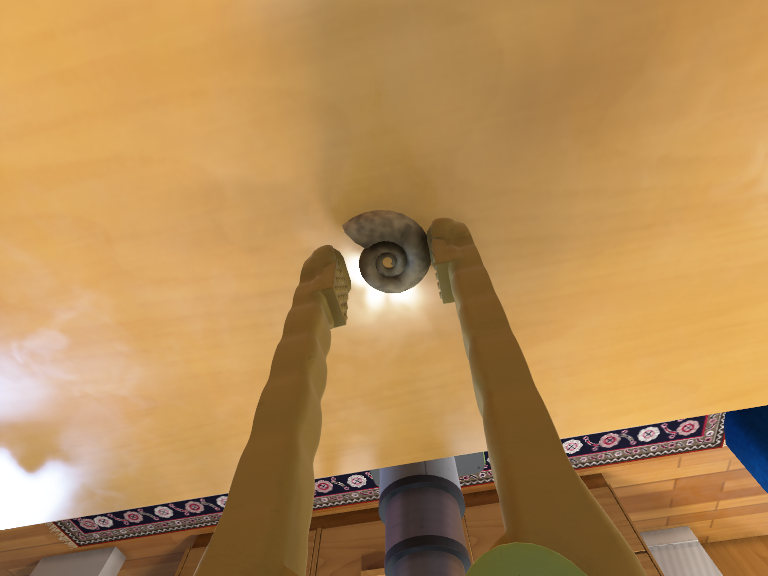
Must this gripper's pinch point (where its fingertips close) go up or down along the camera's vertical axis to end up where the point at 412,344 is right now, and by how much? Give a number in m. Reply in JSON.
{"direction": "down", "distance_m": 0.051}

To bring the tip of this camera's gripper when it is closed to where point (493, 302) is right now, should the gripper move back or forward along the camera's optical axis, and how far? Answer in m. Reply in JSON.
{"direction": "back", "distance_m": 0.068}

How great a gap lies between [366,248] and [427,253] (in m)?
0.028

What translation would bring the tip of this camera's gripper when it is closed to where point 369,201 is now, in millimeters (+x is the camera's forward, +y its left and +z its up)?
(32, 10, 34)

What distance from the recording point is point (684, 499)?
4.972 feet

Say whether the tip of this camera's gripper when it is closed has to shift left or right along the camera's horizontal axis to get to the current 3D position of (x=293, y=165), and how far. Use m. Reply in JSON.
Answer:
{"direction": "left", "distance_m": 0.049}

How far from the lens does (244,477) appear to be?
73mm

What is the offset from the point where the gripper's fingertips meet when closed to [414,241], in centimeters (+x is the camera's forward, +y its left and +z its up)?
(-1.0, -1.2, 0.7)

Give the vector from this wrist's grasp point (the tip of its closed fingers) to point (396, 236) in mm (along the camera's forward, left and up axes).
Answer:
(-11, -4, 9)

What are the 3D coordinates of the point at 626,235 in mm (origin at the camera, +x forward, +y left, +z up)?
(216, -141, 30)

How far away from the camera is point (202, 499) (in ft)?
4.828

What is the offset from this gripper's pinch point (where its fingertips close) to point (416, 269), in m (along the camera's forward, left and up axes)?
(-0.004, -0.013, -0.005)

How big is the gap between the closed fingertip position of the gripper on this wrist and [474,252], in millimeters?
48

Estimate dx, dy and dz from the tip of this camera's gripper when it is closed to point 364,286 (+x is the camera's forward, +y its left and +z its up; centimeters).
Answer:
(5.6, 1.4, -1.2)

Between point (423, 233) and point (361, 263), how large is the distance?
3.1 cm

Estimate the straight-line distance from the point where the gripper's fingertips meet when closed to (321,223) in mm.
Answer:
58

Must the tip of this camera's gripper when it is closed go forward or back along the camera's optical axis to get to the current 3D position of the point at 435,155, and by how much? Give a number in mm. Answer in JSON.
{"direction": "forward", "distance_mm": 21}

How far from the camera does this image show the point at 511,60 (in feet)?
0.575

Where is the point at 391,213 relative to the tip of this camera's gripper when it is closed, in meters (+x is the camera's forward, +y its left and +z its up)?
(-0.012, -0.001, 0.019)

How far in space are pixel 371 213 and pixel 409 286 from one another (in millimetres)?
38
